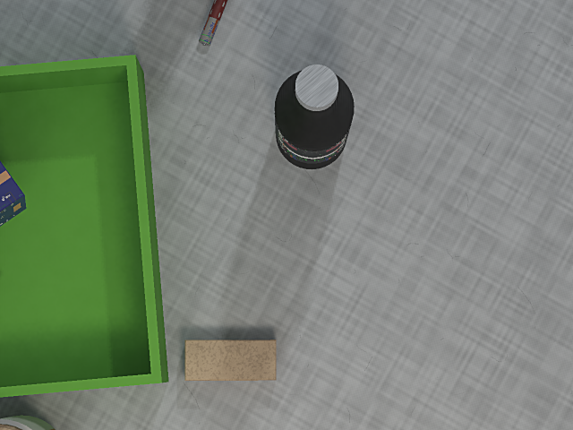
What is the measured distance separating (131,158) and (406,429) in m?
0.32

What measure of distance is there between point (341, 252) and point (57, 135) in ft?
0.84

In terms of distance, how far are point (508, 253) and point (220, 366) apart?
25.7 cm

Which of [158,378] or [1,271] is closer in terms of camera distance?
[158,378]

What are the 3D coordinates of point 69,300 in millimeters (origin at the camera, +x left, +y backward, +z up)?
(180, -1312, -71)

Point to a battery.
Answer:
(212, 21)

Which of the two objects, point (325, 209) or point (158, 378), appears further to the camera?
point (325, 209)

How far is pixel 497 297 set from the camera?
4.316 ft

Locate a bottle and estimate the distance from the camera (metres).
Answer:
[312,117], 1.141 metres

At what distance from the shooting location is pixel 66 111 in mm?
1327

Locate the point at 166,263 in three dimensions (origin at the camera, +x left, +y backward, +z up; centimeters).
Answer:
(9.9, -131.8, -4.1)

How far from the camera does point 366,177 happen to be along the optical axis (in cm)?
132.5

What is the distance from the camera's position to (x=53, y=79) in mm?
1289

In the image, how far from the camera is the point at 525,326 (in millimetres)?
1313

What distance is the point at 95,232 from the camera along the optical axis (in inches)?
51.86

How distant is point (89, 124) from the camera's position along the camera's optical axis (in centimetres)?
132.6

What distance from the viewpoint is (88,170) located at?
4.338 feet
